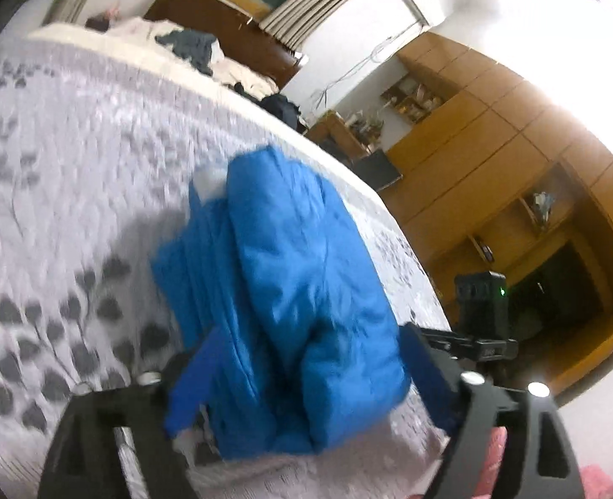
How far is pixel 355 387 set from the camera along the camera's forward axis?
0.450 feet

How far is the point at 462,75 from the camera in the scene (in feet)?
5.884

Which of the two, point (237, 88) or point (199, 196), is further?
point (237, 88)

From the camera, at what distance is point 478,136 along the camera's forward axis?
163.4 centimetres

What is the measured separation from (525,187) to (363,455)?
1.993 metres

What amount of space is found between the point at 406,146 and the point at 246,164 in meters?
2.348

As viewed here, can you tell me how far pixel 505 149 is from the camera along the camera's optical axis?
4.779ft

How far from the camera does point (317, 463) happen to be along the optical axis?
0.186m

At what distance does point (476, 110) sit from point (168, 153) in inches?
95.69

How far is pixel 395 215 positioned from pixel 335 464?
2.060 m

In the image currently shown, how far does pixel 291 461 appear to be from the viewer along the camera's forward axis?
0.567 ft

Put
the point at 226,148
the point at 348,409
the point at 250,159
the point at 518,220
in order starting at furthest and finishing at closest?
the point at 518,220, the point at 226,148, the point at 250,159, the point at 348,409

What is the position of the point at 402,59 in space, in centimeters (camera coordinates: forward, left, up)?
(249.5, -121.6, 246.4)

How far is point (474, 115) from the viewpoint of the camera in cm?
167.3

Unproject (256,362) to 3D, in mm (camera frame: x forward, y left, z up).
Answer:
(138, 29, -65)

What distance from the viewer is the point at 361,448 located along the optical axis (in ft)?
0.765

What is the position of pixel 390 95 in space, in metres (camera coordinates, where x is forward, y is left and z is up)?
(2.961, -1.129, 2.118)

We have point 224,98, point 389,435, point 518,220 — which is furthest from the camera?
point 518,220

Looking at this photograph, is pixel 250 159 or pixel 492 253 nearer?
pixel 250 159

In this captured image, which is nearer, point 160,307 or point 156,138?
point 160,307

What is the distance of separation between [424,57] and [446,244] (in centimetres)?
227.9

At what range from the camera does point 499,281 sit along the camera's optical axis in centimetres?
21.7

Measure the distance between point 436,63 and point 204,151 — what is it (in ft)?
9.849
